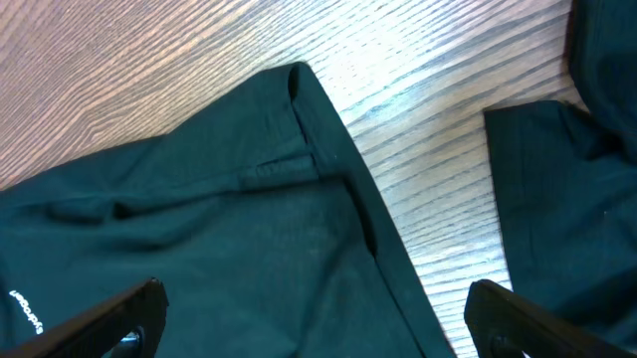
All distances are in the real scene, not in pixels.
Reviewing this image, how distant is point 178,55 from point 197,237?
14.8 cm

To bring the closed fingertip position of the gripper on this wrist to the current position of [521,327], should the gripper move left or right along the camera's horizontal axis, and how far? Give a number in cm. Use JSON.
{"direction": "right", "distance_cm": 4.6}

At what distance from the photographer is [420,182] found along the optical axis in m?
0.218

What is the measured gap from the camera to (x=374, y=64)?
206 mm

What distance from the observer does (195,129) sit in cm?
25.0

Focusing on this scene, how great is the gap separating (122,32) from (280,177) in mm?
169

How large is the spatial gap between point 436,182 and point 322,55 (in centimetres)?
11.3

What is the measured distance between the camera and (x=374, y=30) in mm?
200

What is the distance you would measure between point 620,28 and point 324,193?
186 millimetres

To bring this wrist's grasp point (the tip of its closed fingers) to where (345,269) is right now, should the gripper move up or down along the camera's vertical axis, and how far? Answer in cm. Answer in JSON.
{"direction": "down", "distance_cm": 3.6}

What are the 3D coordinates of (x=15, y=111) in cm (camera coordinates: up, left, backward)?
(6.4, 29.0, -30.9)

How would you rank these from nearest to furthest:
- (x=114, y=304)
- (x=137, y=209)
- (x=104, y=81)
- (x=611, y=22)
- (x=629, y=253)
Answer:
1. (x=114, y=304)
2. (x=611, y=22)
3. (x=629, y=253)
4. (x=104, y=81)
5. (x=137, y=209)

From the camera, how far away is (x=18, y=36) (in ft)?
0.923

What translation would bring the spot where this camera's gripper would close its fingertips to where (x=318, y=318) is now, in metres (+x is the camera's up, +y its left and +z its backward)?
(-0.082, -0.002, -0.171)

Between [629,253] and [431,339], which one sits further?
[431,339]

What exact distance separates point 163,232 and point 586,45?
324 mm

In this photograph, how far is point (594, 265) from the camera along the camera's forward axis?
0.649ft

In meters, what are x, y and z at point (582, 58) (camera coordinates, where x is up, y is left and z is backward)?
(0.063, -0.140, -0.168)

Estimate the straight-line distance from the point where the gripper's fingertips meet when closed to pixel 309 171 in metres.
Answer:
0.147

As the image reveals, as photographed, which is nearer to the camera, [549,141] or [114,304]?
[114,304]

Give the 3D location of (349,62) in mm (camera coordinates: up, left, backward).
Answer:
(75, -22, -210)

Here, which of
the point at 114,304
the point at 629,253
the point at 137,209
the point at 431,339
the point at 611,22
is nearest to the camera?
the point at 114,304

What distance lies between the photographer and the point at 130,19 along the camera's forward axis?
246mm

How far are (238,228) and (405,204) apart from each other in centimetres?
13.4

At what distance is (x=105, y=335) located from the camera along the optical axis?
6.8cm

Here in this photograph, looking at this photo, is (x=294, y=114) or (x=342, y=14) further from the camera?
(x=294, y=114)

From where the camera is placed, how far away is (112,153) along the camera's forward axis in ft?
0.930
